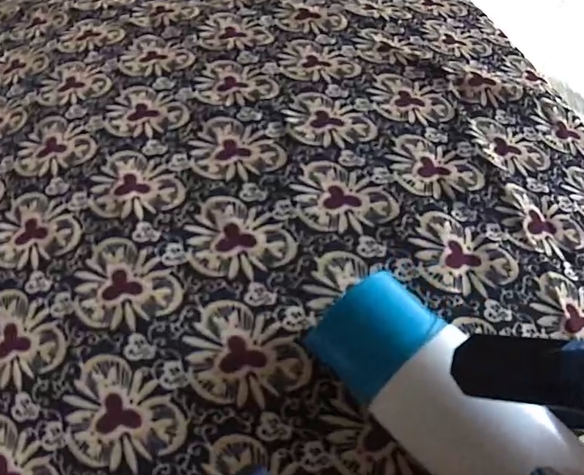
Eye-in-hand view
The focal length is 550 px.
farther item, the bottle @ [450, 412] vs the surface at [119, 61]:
the surface at [119, 61]
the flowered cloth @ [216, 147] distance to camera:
24.7 cm
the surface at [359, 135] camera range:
25.6 cm
